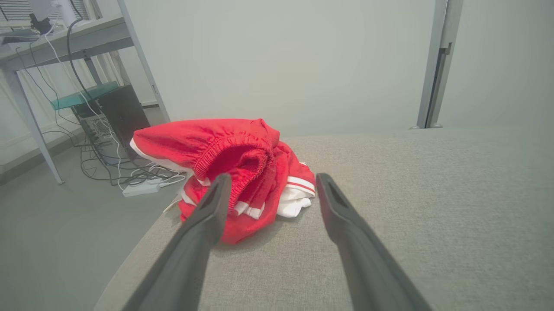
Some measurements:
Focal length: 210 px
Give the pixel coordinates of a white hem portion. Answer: (294,207)
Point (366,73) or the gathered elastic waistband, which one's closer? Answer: the gathered elastic waistband
